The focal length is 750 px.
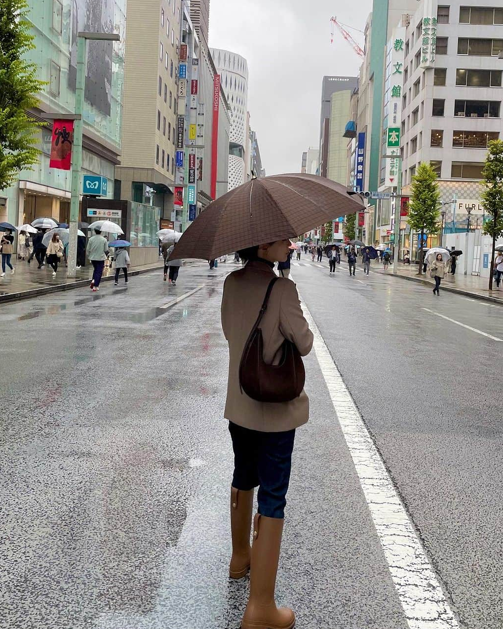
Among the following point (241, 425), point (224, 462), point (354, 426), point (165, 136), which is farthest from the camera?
point (165, 136)

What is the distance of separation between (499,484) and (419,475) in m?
0.51

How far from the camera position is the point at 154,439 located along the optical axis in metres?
5.82

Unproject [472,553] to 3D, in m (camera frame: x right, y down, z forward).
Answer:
(1.10, 1.19, 3.74)

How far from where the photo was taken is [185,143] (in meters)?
75.9

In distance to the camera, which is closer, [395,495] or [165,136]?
[395,495]

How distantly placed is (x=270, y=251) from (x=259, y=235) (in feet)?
0.44

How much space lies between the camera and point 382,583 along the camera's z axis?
3.34 metres

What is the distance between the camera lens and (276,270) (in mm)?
37620

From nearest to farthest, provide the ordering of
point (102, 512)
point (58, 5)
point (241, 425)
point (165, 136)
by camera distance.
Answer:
point (241, 425), point (102, 512), point (58, 5), point (165, 136)

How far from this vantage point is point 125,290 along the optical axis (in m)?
23.0

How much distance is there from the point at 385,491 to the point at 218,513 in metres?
1.12

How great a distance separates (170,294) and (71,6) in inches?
980

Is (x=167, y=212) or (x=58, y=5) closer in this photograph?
(x=58, y=5)

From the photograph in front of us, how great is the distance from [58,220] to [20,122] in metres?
23.3

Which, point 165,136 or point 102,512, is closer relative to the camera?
point 102,512

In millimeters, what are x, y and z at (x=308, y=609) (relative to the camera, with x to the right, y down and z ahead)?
(234, 1217, 3084)

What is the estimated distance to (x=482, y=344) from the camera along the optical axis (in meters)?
12.8

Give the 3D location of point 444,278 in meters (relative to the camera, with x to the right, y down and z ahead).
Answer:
(10.89, -2.01, 42.32)

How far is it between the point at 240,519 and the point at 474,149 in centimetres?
6993

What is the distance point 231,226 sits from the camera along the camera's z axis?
317 cm

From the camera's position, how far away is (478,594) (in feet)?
10.7

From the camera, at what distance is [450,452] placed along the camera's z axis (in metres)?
5.67
